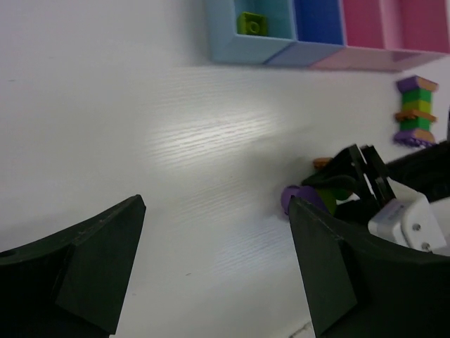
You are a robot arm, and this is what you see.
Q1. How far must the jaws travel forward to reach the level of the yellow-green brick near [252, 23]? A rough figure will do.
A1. around 0.27 m

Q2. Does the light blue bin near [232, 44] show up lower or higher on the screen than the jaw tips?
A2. higher

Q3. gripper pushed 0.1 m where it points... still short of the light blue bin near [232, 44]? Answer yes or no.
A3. yes

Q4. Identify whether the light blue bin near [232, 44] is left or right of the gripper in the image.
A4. right

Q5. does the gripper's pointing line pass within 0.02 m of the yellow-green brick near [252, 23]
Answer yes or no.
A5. no

